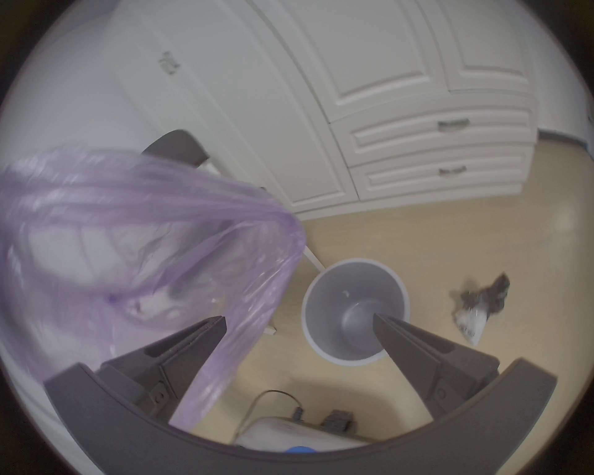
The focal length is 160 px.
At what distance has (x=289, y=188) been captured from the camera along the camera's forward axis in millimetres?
771

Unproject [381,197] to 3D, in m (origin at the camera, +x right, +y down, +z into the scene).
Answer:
(0.373, -0.180, 0.645)

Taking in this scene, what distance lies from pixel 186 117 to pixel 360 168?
2.675 ft

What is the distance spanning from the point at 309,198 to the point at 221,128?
20.87 inches

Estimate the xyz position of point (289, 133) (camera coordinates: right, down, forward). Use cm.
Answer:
(-2.6, -39.0, 53.2)

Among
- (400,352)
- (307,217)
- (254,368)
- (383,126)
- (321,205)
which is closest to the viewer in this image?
(400,352)

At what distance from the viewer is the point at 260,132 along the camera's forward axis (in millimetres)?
556

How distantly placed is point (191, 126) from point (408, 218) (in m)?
1.079

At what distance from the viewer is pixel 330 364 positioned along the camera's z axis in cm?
43.1

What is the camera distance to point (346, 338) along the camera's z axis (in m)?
0.453

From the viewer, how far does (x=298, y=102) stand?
429mm

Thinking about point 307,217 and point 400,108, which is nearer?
point 400,108

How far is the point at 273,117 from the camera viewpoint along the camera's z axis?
49.3 centimetres

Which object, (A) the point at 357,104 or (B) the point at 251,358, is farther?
(B) the point at 251,358

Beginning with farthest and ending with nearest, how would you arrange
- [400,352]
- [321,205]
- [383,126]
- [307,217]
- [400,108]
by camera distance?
[307,217], [321,205], [383,126], [400,108], [400,352]

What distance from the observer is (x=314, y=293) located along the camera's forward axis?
38.0cm

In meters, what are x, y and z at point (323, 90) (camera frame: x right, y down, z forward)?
(0.081, -0.450, 0.379)

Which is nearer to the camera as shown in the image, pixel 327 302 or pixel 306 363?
pixel 327 302

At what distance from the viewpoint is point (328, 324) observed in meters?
0.413

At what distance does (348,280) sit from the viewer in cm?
41.0

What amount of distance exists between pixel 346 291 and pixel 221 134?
79.3cm

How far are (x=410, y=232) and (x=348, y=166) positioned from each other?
1.175 feet

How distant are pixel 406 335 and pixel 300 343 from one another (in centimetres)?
58.0
